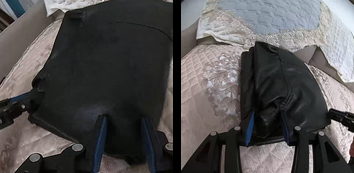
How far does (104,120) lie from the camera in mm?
112

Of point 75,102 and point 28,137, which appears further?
point 28,137

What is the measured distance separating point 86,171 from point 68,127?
96 millimetres

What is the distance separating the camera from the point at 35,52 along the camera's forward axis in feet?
1.422

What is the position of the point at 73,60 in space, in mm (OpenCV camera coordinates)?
(-21, -39, 214)

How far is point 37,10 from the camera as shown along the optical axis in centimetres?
55.0

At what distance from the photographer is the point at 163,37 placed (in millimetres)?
157

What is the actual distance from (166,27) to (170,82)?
7.9 centimetres

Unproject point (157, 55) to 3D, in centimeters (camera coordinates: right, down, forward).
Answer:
(8.0, -3.7, 14.6)

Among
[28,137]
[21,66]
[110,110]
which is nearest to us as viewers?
[110,110]

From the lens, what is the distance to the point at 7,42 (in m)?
0.495

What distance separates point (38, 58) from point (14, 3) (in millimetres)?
1044

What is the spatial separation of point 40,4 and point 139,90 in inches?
24.99

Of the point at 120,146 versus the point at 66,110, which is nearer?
the point at 120,146

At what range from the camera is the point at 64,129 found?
6.38 inches

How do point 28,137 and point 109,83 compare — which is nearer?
point 109,83

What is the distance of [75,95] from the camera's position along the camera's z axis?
17.6 cm

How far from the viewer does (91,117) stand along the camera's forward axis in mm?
148

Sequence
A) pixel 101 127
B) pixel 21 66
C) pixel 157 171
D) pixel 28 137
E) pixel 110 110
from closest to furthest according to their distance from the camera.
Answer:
pixel 157 171, pixel 101 127, pixel 110 110, pixel 28 137, pixel 21 66

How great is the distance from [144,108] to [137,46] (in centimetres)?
7.7

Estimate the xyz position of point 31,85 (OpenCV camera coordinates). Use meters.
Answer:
(-0.130, -0.002, 0.317)

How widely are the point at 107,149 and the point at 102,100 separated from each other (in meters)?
0.053

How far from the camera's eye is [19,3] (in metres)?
1.033
